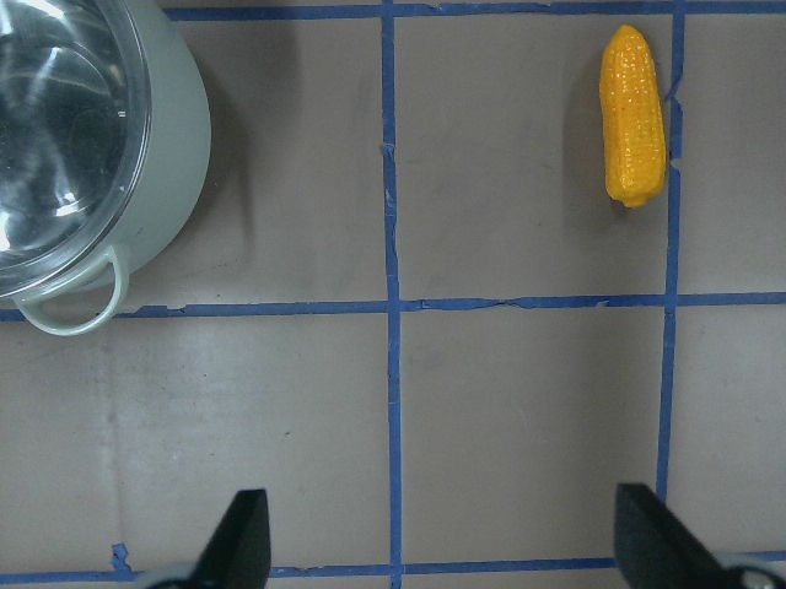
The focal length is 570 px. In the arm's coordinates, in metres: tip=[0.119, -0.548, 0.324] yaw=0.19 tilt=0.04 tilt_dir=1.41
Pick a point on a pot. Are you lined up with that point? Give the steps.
Pot: at (105, 117)
Going straight down, the gripper lands at: (407, 340)
Gap right in the image ≈ -0.223 m
Gap up in the image ≈ 0.178 m
Image right, in the arm's axes = (cos(yaw), sin(yaw)) = (cos(0.19), sin(0.19)) = (0.982, 0.189)
Image up, in the arm's axes = (-sin(yaw), cos(yaw)) = (-0.189, 0.982)
Move = gap right * image right + gap up * image up = -0.223 * (0.982, 0.189) + 0.178 * (-0.189, 0.982) = (-0.253, 0.133) m
Goal = tip + move = (0.119, -0.548) + (-0.253, 0.133) = (-0.134, -0.415) m
Distance to move = sqrt((-0.253)^2 + 0.133^2) = 0.286 m
Lined up (within 0.02 m)? 0.286 >= 0.02, so no
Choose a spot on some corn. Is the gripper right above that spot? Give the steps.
Corn: at (634, 140)
Going straight down, the gripper lands at: (407, 340)
Gap right in the image ≈ 0.173 m
Gap up in the image ≈ 0.156 m
Image right, in the arm's axes = (cos(yaw), sin(yaw)) = (cos(0.19), sin(0.19)) = (0.982, 0.189)
Image up, in the arm's axes = (-sin(yaw), cos(yaw)) = (-0.189, 0.982)
Move = gap right * image right + gap up * image up = 0.173 * (0.982, 0.189) + 0.156 * (-0.189, 0.982) = (0.140, 0.186) m
Goal = tip + move = (0.119, -0.548) + (0.140, 0.186) = (0.259, -0.362) m
Distance to move = sqrt(0.140^2 + 0.186^2) = 0.233 m
Lined up (within 0.02 m)? 0.233 >= 0.02, so no
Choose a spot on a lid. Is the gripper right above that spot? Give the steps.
Lid: at (75, 85)
Going straight down, the gripper lands at: (407, 340)
Gap right in the image ≈ -0.242 m
Gap up in the image ≈ 0.200 m
Image right, in the arm's axes = (cos(yaw), sin(yaw)) = (cos(0.19), sin(0.19)) = (0.982, 0.189)
Image up, in the arm's axes = (-sin(yaw), cos(yaw)) = (-0.189, 0.982)
Move = gap right * image right + gap up * image up = -0.242 * (0.982, 0.189) + 0.200 * (-0.189, 0.982) = (-0.275, 0.151) m
Goal = tip + move = (0.119, -0.548) + (-0.275, 0.151) = (-0.156, -0.397) m
Distance to move = sqrt((-0.275)^2 + 0.151^2) = 0.314 m
Lined up (within 0.02 m)? 0.314 >= 0.02, so no
